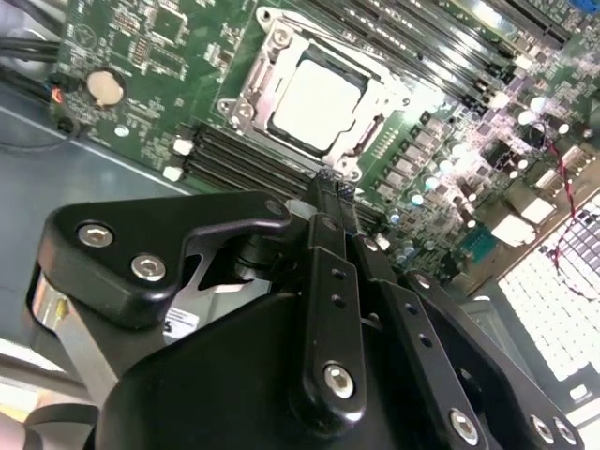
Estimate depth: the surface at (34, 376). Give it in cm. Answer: Roughly 12.9 cm.
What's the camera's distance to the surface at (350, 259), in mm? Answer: About 118 mm from the camera.
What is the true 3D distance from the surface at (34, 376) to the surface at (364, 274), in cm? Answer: About 12.0 cm.
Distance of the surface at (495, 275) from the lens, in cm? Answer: It's 25.4 cm away.
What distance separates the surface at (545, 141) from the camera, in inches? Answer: Roughly 8.5 in from the viewpoint.
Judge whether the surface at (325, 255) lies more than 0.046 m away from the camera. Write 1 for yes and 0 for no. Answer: 1
